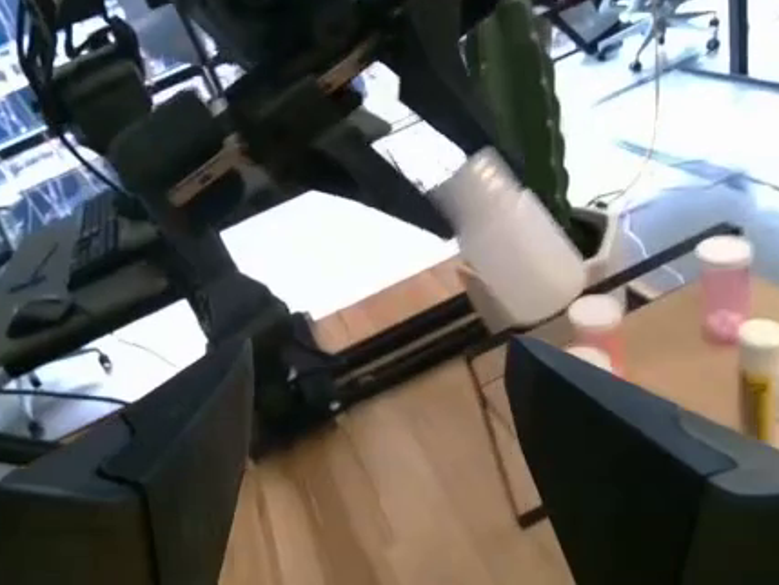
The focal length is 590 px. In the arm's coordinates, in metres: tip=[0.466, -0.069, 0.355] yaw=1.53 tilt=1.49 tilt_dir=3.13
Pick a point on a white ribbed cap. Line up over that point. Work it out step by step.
White ribbed cap: at (763, 337)
Spot straight below the gripper: below the image
Offset right in the image ≈ 0.139 m
Offset up in the image ≈ 0.124 m
Image right, in the arm's axes = (cos(yaw), sin(yaw)) = (cos(1.53), sin(1.53)) = (0.041, 0.999)
Image up, in the arm's axes = (-sin(yaw), cos(yaw)) = (-0.999, 0.041)
Move = offset right · image right + offset up · image up = 0.139 · (0.041, 0.999) + 0.124 · (-0.999, 0.041) = (-0.118, 0.144) m
Target = tip + move = (0.466, -0.069) + (-0.118, 0.144) = (0.348, 0.075) m
Distance to move = √((-0.118)² + 0.144²) = 0.186 m
Lined up before the move (within 0.02 m)? 0.186 ≥ 0.02, so no
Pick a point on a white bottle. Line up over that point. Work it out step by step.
White bottle: at (516, 249)
Spot straight below the gripper: below the image
Offset right in the image ≈ 0.046 m
Offset up in the image ≈ 0.117 m
Image right, in the arm's axes = (cos(yaw), sin(yaw)) = (cos(1.53), sin(1.53)) = (0.041, 0.999)
Image up, in the arm's axes = (-sin(yaw), cos(yaw)) = (-0.999, 0.041)
Move = offset right · image right + offset up · image up = 0.046 · (0.041, 0.999) + 0.117 · (-0.999, 0.041) = (-0.115, 0.051) m
Target = tip + move = (0.466, -0.069) + (-0.115, 0.051) = (0.351, -0.018) m
Distance to move = √((-0.115)² + 0.051²) = 0.126 m
Lined up before the move (within 0.02 m)? 0.126 ≥ 0.02, so no
